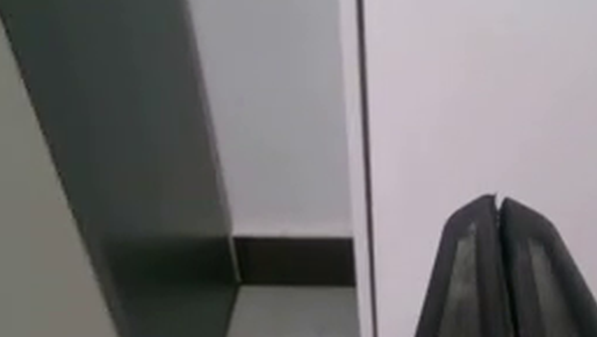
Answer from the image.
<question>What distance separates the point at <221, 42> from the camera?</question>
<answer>Approx. 84.5 cm.</answer>
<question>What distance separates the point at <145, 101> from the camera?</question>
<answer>Approx. 70.4 cm.</answer>
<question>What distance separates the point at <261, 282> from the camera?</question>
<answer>Approx. 101.7 cm.</answer>
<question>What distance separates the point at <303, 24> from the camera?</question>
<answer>Approx. 81.7 cm.</answer>
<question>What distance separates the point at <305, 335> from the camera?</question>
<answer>Approx. 92.4 cm.</answer>
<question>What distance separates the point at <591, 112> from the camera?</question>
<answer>Approx. 47.9 cm.</answer>
